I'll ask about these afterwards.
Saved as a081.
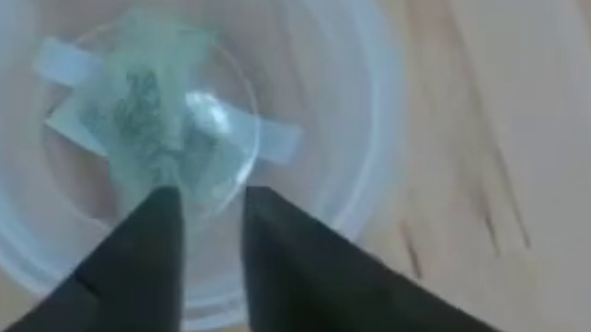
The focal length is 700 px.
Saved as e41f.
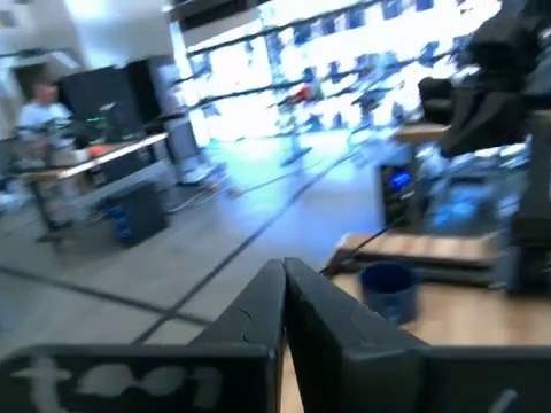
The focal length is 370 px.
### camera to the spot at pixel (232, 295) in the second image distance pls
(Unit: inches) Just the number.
99.0

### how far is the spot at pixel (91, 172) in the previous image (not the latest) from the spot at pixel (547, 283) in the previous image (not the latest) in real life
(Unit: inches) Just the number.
5.6

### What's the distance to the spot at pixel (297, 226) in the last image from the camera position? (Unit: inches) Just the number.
132.3

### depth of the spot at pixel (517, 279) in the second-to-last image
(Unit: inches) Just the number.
9.2

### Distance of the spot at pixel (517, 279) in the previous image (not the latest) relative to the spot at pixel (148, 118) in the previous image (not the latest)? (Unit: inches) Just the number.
4.8

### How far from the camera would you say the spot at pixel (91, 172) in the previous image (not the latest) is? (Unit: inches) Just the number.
7.8

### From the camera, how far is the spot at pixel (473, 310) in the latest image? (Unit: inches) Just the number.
26.3

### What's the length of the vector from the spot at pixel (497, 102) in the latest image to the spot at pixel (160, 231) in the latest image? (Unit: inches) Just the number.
148.9

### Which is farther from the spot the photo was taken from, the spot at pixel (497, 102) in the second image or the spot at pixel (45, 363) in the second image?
spot at pixel (497, 102) in the second image

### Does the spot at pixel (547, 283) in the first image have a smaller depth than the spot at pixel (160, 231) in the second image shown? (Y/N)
Y

